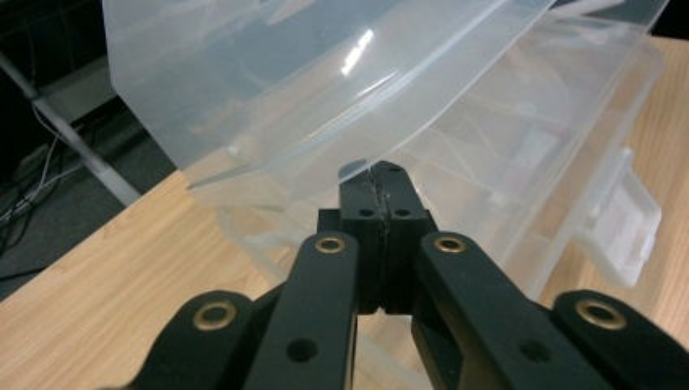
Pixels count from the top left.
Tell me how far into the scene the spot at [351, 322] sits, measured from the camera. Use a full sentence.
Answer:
The camera sees the spot at [351, 322] at a depth of 5.7 cm.
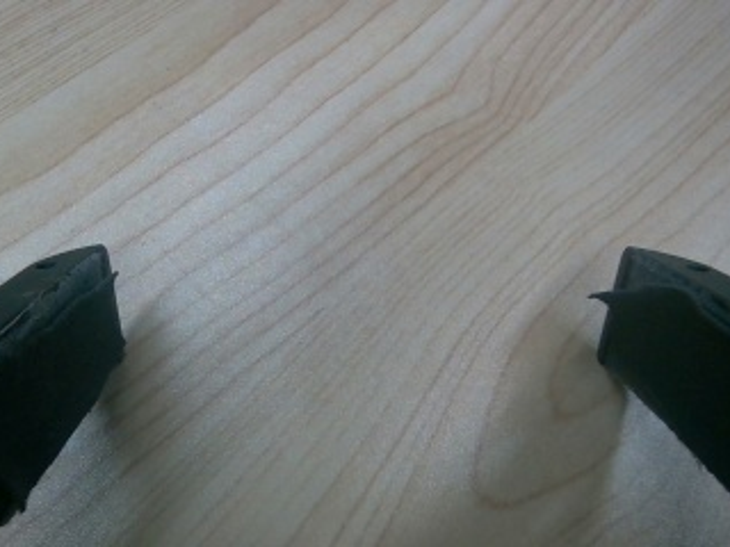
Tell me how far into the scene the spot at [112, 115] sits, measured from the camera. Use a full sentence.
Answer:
The camera sees the spot at [112, 115] at a depth of 11.3 cm.
